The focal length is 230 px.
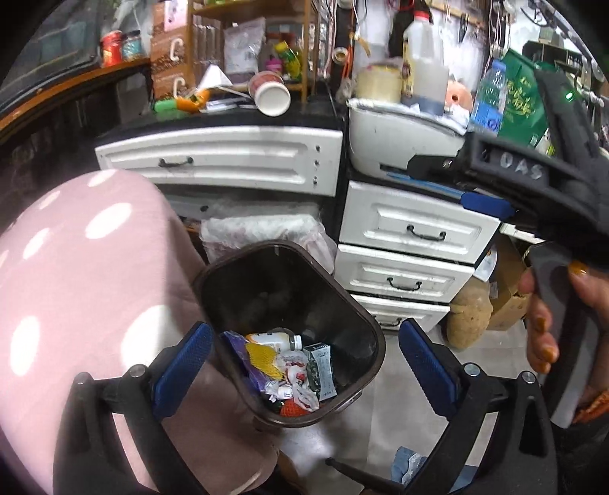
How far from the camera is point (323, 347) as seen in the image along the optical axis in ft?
1.459

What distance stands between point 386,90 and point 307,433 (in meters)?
0.958

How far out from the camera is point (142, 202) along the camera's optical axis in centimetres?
22.6

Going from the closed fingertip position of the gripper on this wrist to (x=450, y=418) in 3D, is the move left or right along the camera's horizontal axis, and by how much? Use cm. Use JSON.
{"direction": "right", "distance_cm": 4.9}

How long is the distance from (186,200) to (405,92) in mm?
723

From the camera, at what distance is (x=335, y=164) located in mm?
443

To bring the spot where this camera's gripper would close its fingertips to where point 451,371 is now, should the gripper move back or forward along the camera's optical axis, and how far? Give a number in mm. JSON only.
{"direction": "back", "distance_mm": 66}

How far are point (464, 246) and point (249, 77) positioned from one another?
0.751 metres

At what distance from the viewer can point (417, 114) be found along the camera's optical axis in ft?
1.061

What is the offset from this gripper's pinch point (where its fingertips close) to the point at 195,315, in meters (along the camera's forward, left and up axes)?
(0.067, 0.103, -0.022)

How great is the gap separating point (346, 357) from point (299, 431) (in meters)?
0.439

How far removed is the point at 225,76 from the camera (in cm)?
46.0

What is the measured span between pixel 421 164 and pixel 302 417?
272 mm

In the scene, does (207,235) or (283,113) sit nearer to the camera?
(283,113)

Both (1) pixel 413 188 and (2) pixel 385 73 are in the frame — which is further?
(1) pixel 413 188

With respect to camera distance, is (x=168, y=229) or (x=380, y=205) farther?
(x=380, y=205)

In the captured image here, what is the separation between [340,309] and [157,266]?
0.924ft

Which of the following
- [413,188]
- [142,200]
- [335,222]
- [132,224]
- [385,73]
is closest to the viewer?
[132,224]

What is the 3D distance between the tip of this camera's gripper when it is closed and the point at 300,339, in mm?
455

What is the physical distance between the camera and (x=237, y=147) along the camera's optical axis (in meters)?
0.450

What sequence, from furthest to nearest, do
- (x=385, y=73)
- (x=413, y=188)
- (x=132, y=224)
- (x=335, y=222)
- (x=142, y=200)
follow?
(x=335, y=222), (x=413, y=188), (x=385, y=73), (x=142, y=200), (x=132, y=224)

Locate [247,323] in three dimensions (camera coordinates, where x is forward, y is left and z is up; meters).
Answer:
(0.532, 0.140, -0.161)

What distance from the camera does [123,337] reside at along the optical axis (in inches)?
4.49

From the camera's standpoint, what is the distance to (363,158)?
0.422m

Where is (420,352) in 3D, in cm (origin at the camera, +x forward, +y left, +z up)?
(8.5, -4.9, -4.1)

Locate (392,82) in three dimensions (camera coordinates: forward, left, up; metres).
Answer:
(0.354, -0.178, 0.353)

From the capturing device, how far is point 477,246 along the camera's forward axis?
0.519 m
